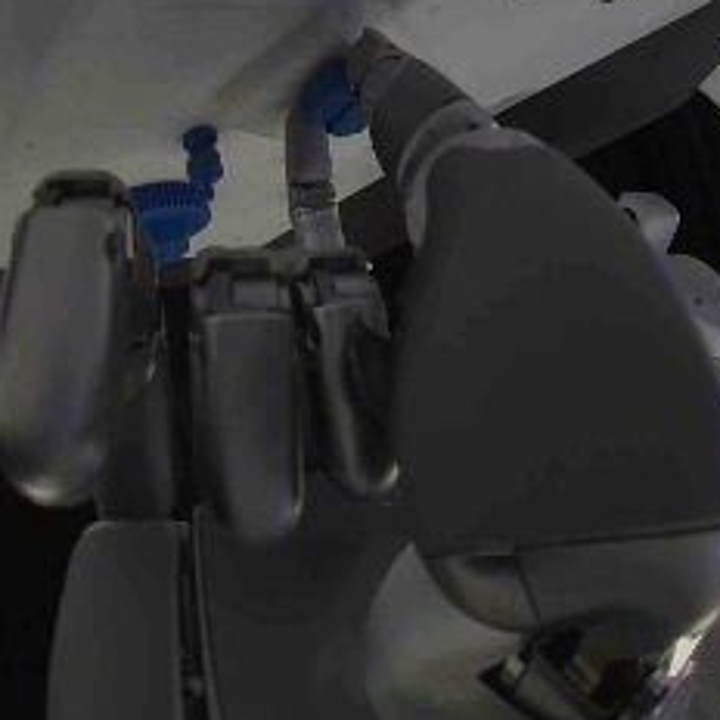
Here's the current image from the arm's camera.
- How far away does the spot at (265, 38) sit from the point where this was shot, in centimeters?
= 10.4
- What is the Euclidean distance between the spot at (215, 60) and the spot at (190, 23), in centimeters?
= 1.8
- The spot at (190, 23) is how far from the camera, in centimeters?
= 8.8
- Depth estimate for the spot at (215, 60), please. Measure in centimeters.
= 10.6
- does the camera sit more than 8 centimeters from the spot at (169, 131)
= yep
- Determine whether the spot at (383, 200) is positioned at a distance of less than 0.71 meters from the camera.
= yep
